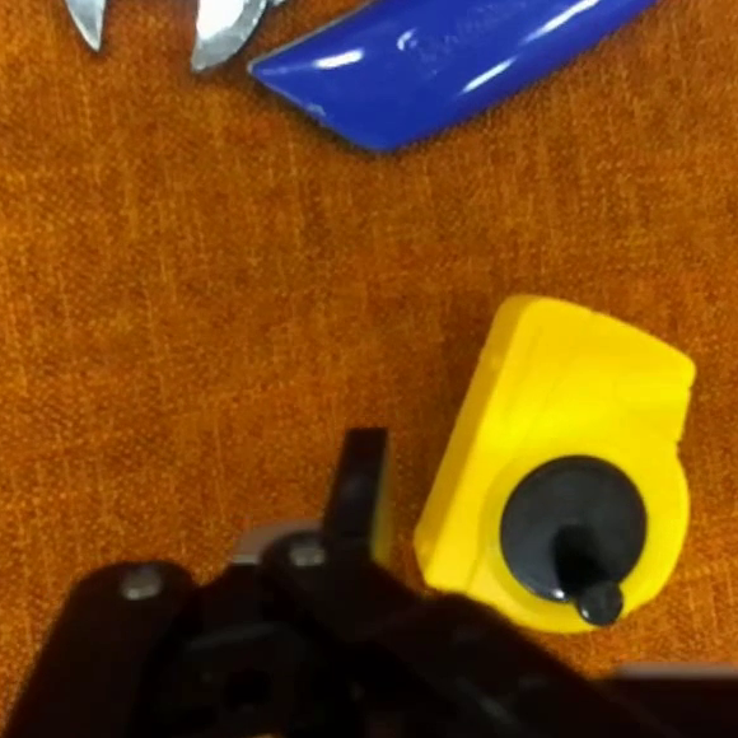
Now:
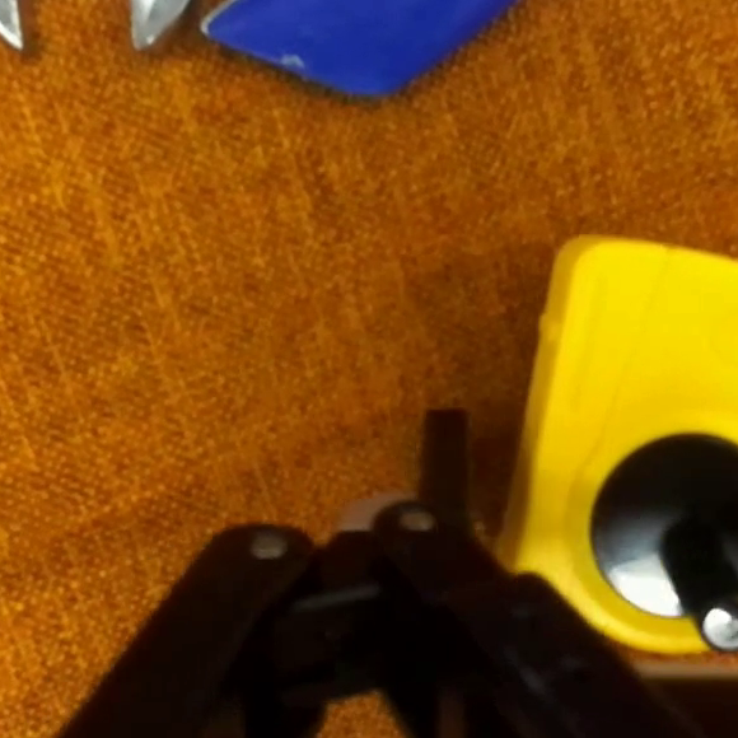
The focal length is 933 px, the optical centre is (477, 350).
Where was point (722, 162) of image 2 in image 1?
[629, 258]
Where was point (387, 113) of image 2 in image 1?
[379, 166]
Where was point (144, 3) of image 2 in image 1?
[203, 38]
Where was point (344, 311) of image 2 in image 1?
[314, 314]
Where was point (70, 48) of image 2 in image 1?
[133, 59]
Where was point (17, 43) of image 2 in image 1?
[95, 47]
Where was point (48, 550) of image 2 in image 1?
[20, 467]
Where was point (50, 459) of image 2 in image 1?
[39, 390]
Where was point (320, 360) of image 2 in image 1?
[286, 350]
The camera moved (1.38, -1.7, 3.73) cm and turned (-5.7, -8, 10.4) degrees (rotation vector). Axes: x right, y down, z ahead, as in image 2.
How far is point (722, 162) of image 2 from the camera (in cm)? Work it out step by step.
Match in image 1: (629, 258)
Lens distortion: small
Corrected for the turn = (629, 258) rotated by (5.7, 8, -10.4) degrees = (741, 119)
Parallax in y = 119 - 162 = -43 px
Pixels from centre = 119 - 350 = -231 px
Depth = (focal length · move down - pixels from centre · move ahead) / parallax = (933 · (-1.7) - (-231) · 3.73) / (-43) = (-1586.1 - (-861.63)) / (-43) = -724.47 / (-43) = 16.8 cm
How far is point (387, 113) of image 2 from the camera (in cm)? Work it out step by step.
Match in image 1: (379, 166)
Lens distortion: small
Corrected for the turn = (379, 166) rotated by (5.7, 8, -10.4) degrees = (468, 79)
Parallax in x = 468 - 387 = 81 px
Pixels from centre = 468 - 477 = -9 px
Depth = (focal length · move right - pixels from centre · move ahead) / parallax = (933 · 1.38 - (-9) · 3.73) / 81 = (1287.54 - (-33.57)) / 81 = 1321.11 / 81 = 16.3 cm
